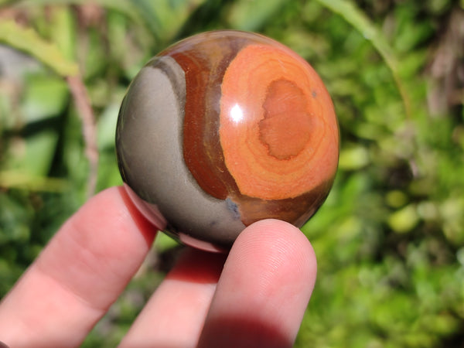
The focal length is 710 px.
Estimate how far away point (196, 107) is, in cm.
14.9
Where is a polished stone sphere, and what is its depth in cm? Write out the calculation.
Position in the image: (226, 137)
Opposite edges: (119, 165), (332, 110)
Size in the image = √((332 − 119)² + (165 − 110)²) = 220 px
Actual size ≈ 4.7 cm
Depth = focal length × actual size ÷ size in the image = 710 × 4.7 ÷ 220 = 15.2 cm
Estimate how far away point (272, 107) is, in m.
0.150
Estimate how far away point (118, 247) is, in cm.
18.7
